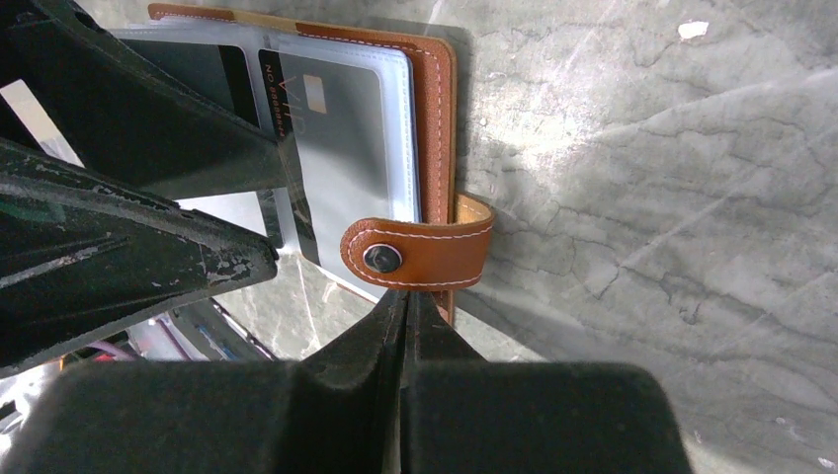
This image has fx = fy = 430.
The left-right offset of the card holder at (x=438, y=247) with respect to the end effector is 0.009 m to the right.
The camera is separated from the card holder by 0.109 m.
